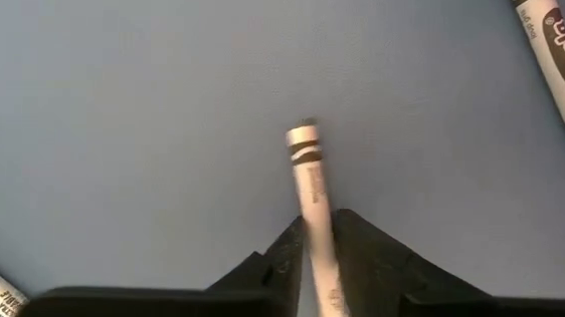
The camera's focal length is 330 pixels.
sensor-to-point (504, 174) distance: 0.098 metres.
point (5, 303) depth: 0.115 metres.
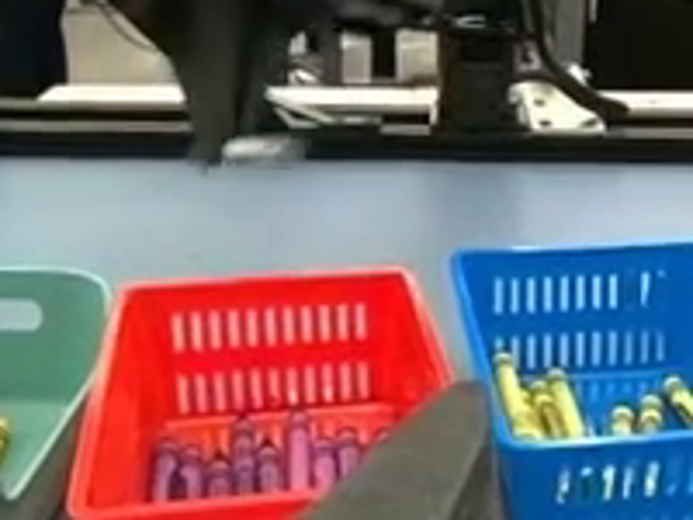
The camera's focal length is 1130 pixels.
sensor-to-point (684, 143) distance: 0.742 metres.
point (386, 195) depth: 0.699 metres.
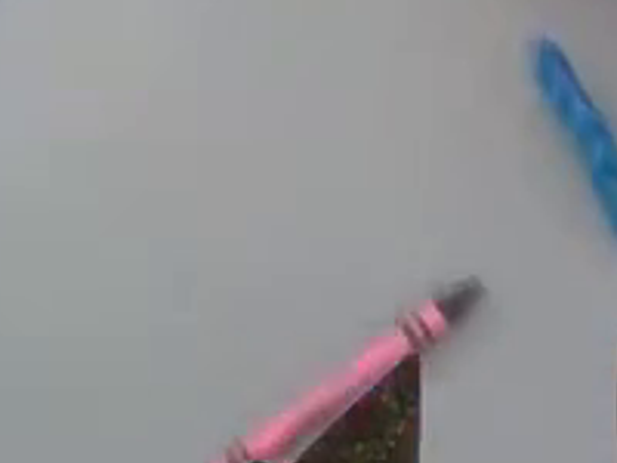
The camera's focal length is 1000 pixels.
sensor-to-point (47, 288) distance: 0.343 metres.
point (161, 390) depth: 0.310 metres.
